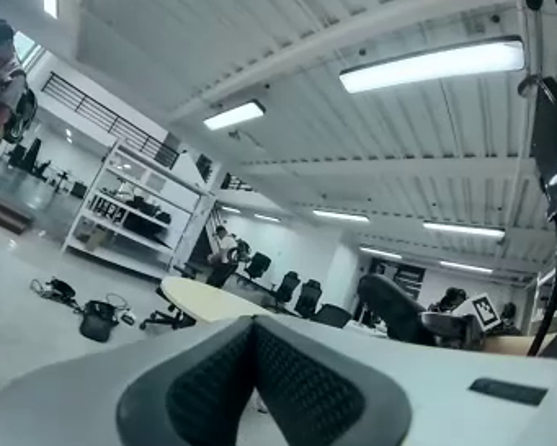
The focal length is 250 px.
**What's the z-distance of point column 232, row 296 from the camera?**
approx. 81.8 inches

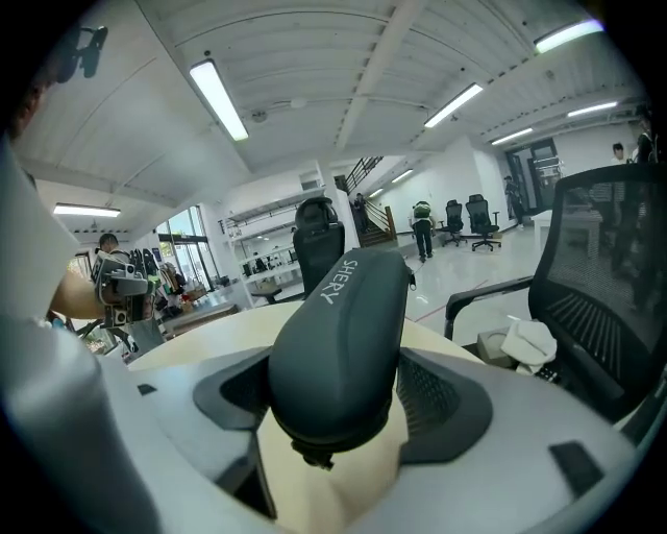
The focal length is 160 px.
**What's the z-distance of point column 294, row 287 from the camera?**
approx. 126.3 inches

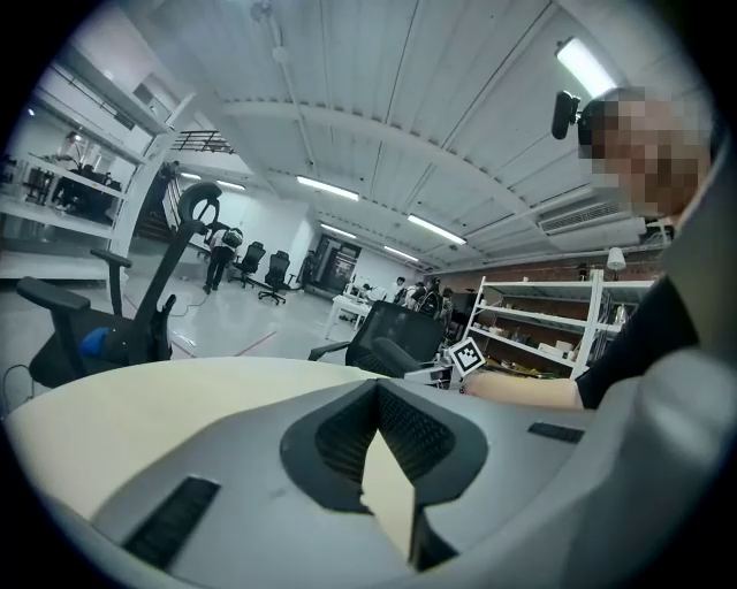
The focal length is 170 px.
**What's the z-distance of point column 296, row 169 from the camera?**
approx. 122.8 inches

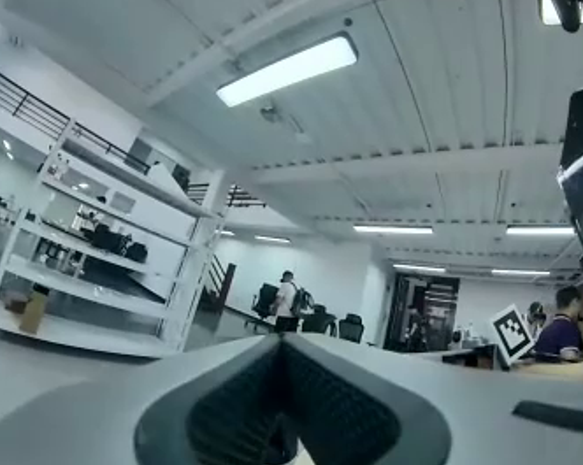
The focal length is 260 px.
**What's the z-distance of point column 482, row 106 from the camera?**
approx. 69.0 inches

